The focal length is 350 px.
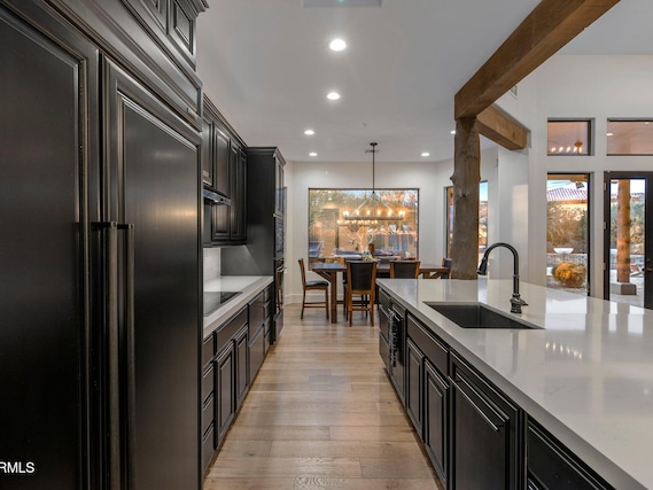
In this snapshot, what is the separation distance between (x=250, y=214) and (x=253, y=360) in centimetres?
181

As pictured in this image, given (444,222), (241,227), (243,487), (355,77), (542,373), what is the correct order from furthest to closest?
(444,222) > (241,227) > (355,77) > (243,487) > (542,373)

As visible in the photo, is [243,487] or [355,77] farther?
[355,77]

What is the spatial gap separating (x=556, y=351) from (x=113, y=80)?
1.67m

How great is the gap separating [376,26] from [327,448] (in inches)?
115

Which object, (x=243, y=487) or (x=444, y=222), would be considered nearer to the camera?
(x=243, y=487)

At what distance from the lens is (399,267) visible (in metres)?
5.61

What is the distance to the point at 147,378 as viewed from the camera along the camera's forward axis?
1078mm

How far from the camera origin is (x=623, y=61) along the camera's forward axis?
4.95m

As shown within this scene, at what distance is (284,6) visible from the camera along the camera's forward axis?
233 cm

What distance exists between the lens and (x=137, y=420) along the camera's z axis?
101 centimetres

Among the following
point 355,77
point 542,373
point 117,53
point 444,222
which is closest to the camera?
point 117,53

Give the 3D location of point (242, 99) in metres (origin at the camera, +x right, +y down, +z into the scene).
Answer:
(-0.92, -1.60, 3.83)

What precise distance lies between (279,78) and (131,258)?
292 centimetres

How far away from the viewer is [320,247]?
7.48 m

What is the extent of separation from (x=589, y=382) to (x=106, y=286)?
1332 millimetres

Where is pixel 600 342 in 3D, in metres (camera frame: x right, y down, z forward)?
(1.09, 0.39, 1.42)

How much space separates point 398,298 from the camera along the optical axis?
2.70m

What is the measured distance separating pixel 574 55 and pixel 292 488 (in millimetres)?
5976

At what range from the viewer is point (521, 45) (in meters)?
2.52

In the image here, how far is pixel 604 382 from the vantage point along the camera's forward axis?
40.4 inches

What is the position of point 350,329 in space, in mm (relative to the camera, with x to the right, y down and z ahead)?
(354, 1274, 5279)

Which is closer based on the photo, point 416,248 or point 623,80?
point 623,80
